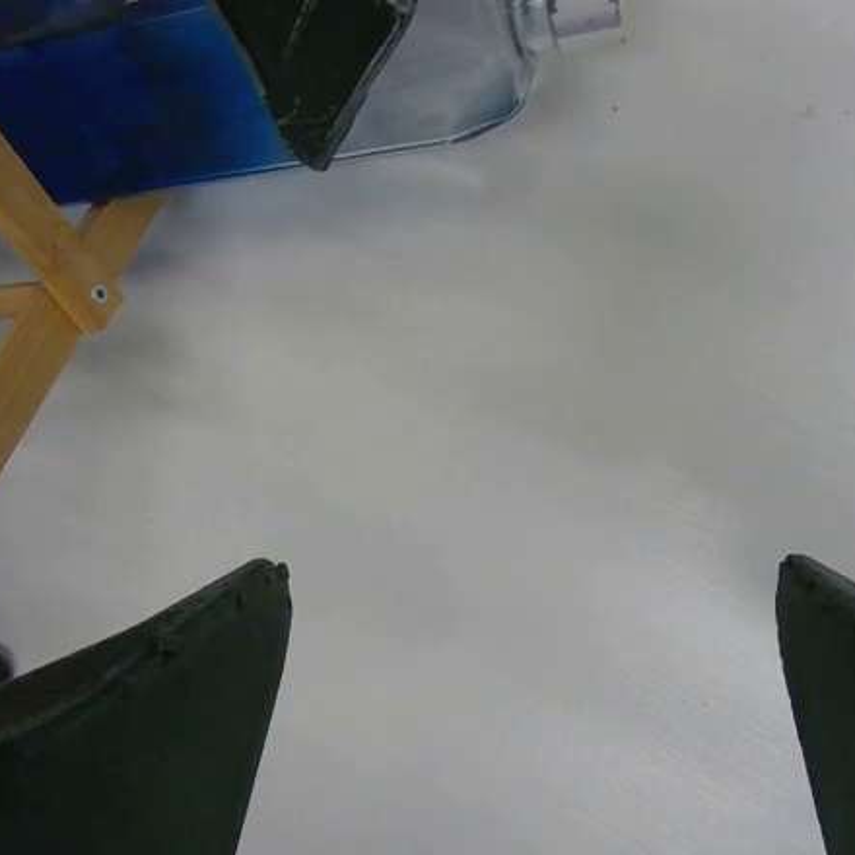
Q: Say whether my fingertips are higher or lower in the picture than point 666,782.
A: higher
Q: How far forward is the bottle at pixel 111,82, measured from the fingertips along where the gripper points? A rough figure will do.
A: 19 centimeters
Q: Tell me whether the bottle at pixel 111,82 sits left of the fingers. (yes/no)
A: yes
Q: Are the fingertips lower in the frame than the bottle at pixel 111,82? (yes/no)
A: yes
